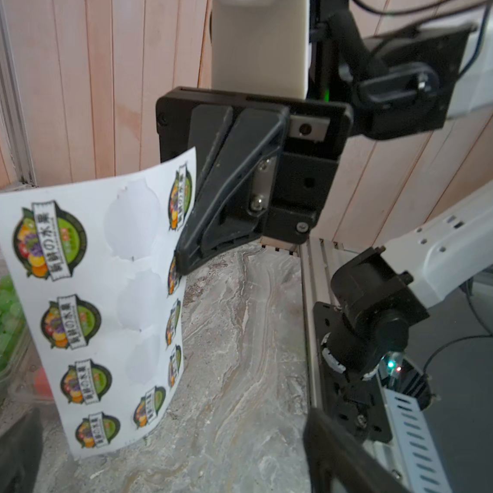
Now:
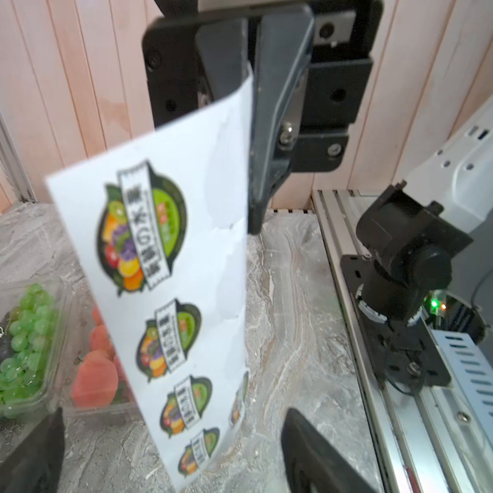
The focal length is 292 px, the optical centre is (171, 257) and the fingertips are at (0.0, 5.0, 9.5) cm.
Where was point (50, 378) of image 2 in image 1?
[15, 361]
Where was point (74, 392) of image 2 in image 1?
[37, 379]
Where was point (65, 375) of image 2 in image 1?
[31, 361]
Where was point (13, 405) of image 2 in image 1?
out of view
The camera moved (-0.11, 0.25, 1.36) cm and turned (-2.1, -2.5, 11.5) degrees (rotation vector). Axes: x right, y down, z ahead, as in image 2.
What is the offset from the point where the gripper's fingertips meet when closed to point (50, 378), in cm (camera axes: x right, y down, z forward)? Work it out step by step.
In image 1: (15, 361)
Lens distortion: small
Corrected for the turn = (15, 361) rotated by (2.1, 2.5, -11.5) degrees = (55, 374)
Shift in x = 55 - 50 = 5 px, too small to triangulate
Depth ≈ 29.9 cm
Right of the camera ≈ -12.5 cm
Down from the camera ≈ 11.6 cm
Offset = (right, down, depth) - fingertips = (-12.5, 11.6, 29.9) - (0.0, 5.0, 9.5) = (-12.5, 6.6, 20.4) cm
Would closing now pinch that exact spot? no
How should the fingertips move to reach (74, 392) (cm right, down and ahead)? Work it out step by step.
In image 1: (37, 379)
Lens distortion: small
Corrected for the turn = (37, 379) rotated by (2.1, 2.5, -11.5) degrees = (79, 387)
Shift in x = 79 - 74 = 5 px, too small to triangulate
Depth ≈ 28.0 cm
Right of the camera ≈ -9.3 cm
Down from the camera ≈ 12.1 cm
Offset = (right, down, depth) - fingertips = (-9.3, 12.1, 28.0) - (0.0, 5.0, 9.5) = (-9.3, 7.1, 18.5) cm
Would closing now pinch that exact spot? no
